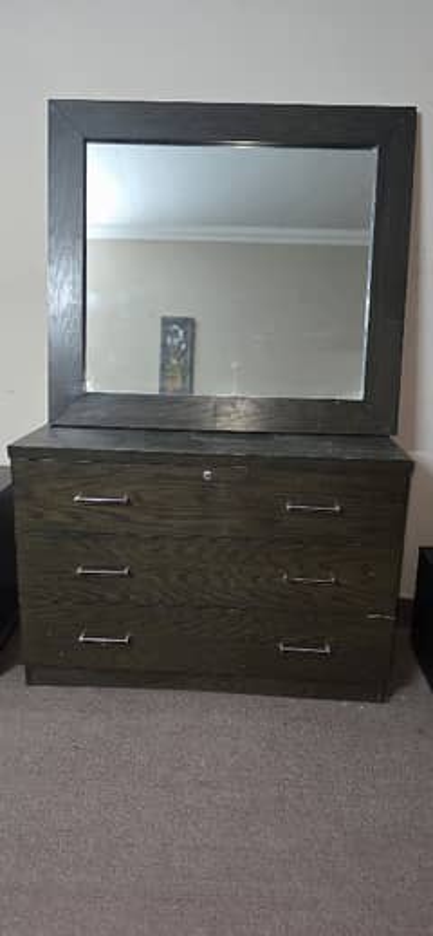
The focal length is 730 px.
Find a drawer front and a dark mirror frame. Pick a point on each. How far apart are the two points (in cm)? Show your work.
Drawer front: pixel (213, 499), depth ~ 186.8 cm
Dark mirror frame: pixel (226, 132), depth ~ 209.9 cm
Difference across the image ~ 104.4 cm
Depth difference = 209.9 - 186.8 = 23.1 cm
Distance = sqrt(difference across the image**2 + depth difference**2) = sqrt(104.4**2 + 23.1**2) = 106.9 cm
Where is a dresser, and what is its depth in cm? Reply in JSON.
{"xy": [221, 398], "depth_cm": 218.4}
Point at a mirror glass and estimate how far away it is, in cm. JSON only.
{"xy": [228, 270], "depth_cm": 217.3}
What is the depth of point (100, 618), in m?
1.963
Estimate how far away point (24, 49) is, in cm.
213.5
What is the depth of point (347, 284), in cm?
216.3
